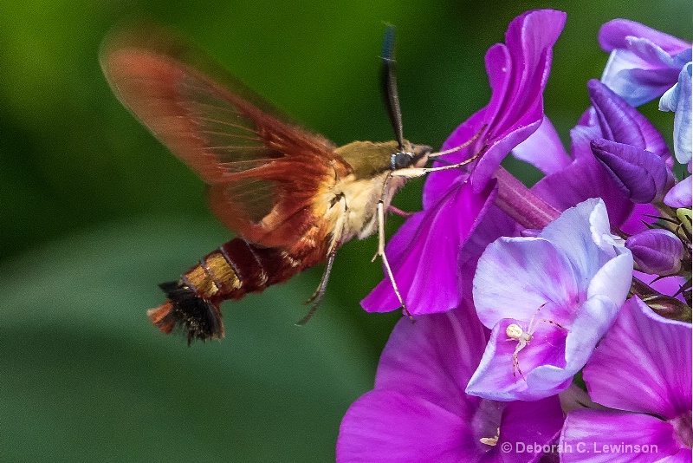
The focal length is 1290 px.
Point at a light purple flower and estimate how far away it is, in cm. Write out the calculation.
Pixel: (452, 186)
Edges: (392, 309), (551, 12)
Size in the image = sqrt((551 - 392)^2 + (309 - 12)^2) = 337 px
Actual size: about 3.5 cm
Distance from the camera = focal length * actual size / size in the image = 1290 * 3.5 / 337 = 13.4 cm
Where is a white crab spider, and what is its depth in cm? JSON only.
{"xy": [524, 337], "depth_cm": 11.8}
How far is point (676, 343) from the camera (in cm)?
11.4
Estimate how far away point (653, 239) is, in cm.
12.3
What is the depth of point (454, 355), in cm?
13.4
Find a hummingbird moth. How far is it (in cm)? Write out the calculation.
Pixel: (256, 175)
Edges: (103, 45), (404, 305)
Size in the image = sqrt((404 - 103)^2 + (305 - 45)^2) = 398 px
Actual size: about 4.2 cm
Distance from the camera = focal length * actual size / size in the image = 1290 * 4.2 / 398 = 13.6 cm
